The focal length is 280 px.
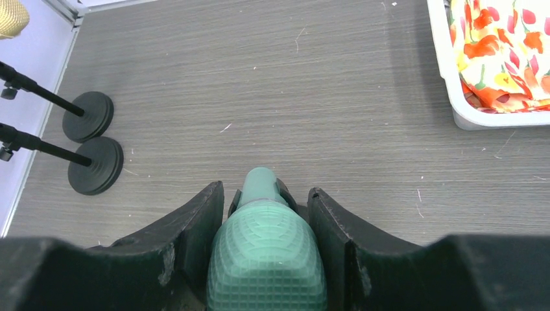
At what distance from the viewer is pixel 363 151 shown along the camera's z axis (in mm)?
406

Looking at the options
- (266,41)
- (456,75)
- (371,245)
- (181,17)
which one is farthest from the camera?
(181,17)

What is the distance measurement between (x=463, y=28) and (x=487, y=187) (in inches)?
7.97

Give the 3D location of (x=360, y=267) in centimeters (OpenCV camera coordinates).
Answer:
(2.2, 2.7, 7.0)

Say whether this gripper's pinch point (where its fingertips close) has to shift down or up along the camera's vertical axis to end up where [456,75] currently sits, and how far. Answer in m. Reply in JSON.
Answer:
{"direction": "up", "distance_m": 0.109}

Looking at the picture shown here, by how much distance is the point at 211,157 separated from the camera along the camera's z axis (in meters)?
0.467

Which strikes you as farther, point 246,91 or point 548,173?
point 246,91

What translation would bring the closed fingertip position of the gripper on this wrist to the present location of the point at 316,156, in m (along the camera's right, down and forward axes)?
(0.071, -0.022, 0.272)

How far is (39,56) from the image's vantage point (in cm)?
65.3

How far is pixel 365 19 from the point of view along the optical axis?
475 millimetres

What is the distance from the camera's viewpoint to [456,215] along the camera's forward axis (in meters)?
0.351

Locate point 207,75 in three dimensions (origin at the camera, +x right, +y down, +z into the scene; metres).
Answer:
(-0.121, -0.157, 0.525)

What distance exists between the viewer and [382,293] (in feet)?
0.191

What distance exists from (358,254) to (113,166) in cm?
52.1

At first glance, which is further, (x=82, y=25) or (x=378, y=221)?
(x=82, y=25)

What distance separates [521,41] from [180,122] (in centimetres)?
51.5

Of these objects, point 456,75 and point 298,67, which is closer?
point 456,75

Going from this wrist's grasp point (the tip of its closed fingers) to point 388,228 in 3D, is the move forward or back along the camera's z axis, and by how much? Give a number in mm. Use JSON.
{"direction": "forward", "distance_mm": 217}

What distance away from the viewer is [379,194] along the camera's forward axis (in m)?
0.382

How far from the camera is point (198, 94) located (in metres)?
0.517

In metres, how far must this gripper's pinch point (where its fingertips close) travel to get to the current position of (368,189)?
0.276

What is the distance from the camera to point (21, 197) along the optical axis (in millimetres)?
549

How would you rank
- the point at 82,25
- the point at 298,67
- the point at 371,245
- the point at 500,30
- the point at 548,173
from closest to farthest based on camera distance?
the point at 371,245 → the point at 548,173 → the point at 500,30 → the point at 298,67 → the point at 82,25

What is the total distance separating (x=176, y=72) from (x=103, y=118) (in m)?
0.166

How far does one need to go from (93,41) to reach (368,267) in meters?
0.786

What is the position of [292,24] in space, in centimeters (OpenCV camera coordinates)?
(3.8, -24.6, 51.2)

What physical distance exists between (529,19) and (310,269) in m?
0.471
